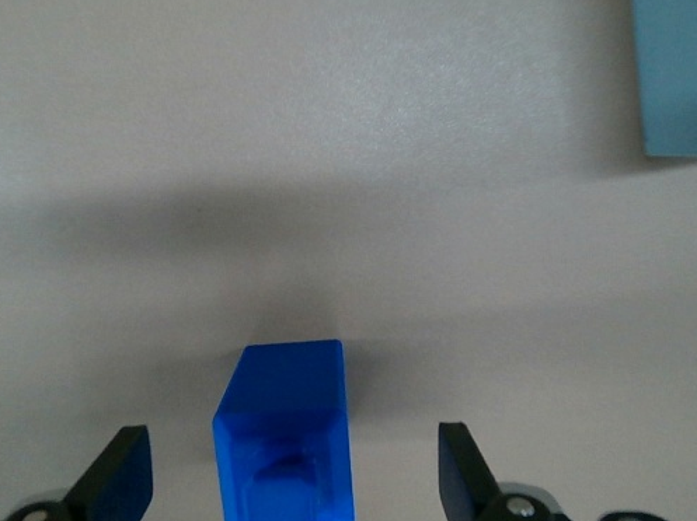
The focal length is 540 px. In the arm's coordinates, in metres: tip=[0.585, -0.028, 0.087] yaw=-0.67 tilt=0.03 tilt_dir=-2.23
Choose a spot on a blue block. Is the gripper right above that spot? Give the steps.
Blue block: at (281, 418)
Spot straight below the gripper: (312, 326)
Gap right in the picture ~ -0.008 m
Gap up in the picture ~ -0.010 m
Picture right, in the arm's axes = (cos(yaw), sin(yaw)) = (cos(-0.67), sin(-0.67)) = (0.784, -0.621)
Picture up, in the arm's axes = (-sin(yaw), cos(yaw)) = (0.621, 0.784)
Move = gap right * picture right + gap up * picture up = -0.008 * (0.784, -0.621) + (-0.010) * (0.621, 0.784) = (-0.012, -0.003) m
Goal = tip + move = (0.585, -0.028) + (-0.012, -0.003) = (0.573, -0.031) m
Distance to move = sqrt((-0.012)**2 + (-0.003)**2) = 0.012 m
Lined up (within 0.02 m)? 0.012 < 0.02, so yes
